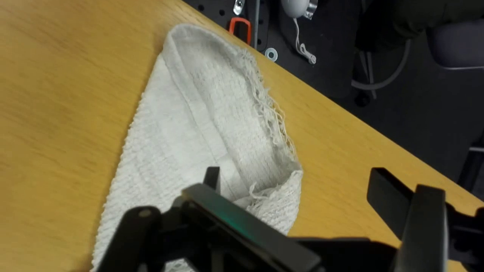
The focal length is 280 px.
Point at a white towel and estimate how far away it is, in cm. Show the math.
Pixel: (196, 128)
Opposite edges: (125, 141), (300, 197)
Apparent span = √((300 − 125)² + (197 − 141)²) = 184 px
Actual span ≈ 15.1 cm
Distance from the camera = focal length × actual span / apparent span = 280 × 15.1 / 184 = 23.0 cm
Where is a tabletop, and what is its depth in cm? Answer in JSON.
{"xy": [340, 196], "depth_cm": 29.4}
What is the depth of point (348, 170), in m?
0.294
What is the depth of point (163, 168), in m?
0.227
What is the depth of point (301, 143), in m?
0.272
